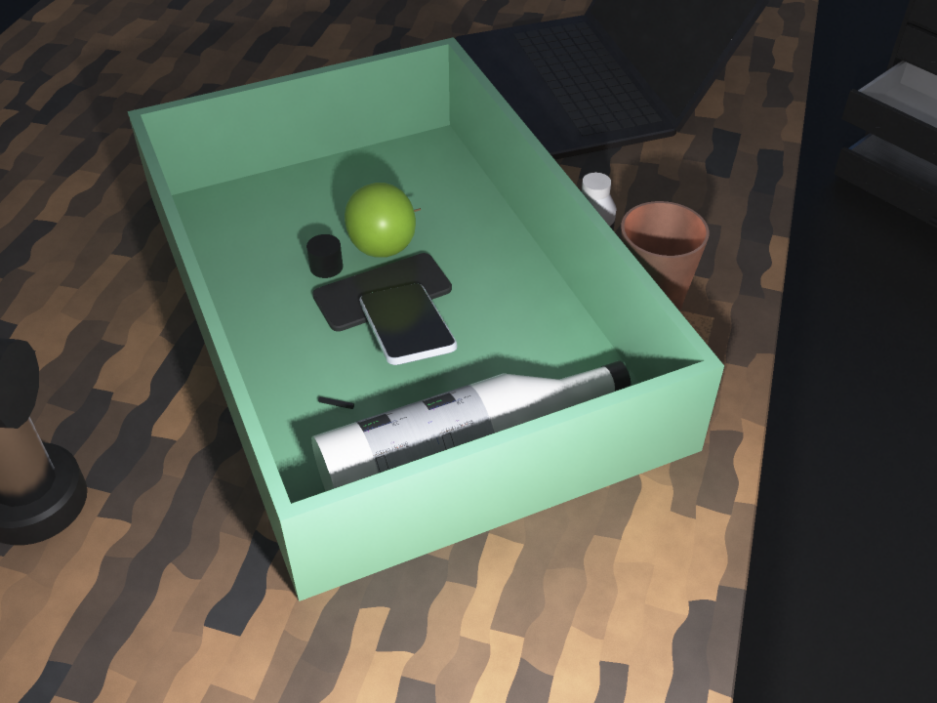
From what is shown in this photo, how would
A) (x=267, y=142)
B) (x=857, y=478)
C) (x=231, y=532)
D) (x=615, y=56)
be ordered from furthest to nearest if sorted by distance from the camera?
(x=857, y=478) > (x=615, y=56) > (x=267, y=142) > (x=231, y=532)

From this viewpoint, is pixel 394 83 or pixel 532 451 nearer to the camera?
pixel 532 451

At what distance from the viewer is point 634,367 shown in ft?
3.421

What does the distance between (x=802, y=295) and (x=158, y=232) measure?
1.406 meters

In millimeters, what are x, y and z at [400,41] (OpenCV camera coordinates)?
(-98, -449, 1500)

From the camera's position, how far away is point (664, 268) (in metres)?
1.027

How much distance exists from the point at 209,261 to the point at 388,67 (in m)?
0.323

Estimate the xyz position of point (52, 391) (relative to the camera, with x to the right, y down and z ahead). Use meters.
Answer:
(-0.418, 0.040, 1.040)

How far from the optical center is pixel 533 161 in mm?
1128

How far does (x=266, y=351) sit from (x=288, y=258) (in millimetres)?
144

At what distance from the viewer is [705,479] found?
96.4cm

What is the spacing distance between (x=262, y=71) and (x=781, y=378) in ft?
3.698

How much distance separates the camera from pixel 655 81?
137.4 centimetres

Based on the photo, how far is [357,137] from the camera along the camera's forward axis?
1.305m

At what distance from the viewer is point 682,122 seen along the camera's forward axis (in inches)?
52.15

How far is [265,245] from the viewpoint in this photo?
1.188 metres

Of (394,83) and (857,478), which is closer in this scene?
(394,83)

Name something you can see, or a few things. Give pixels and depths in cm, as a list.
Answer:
- cylinder (324, 256): 112.6 cm
